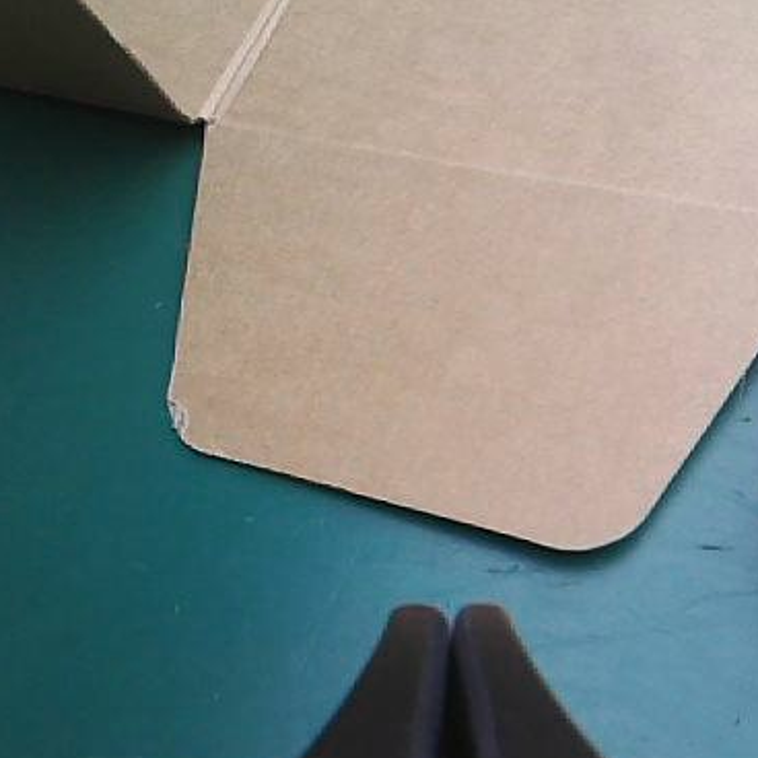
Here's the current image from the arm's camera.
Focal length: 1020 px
The axial distance from the jaws to the box at pixel [480, 316] is 15.3 cm.
In gripper coordinates, the vertical delta from the gripper's pointing axis to the box at pixel [480, 316] is 0.3 cm up.
The side offset from the fingertips to the box at pixel [480, 316] works out to 1.0 cm right.
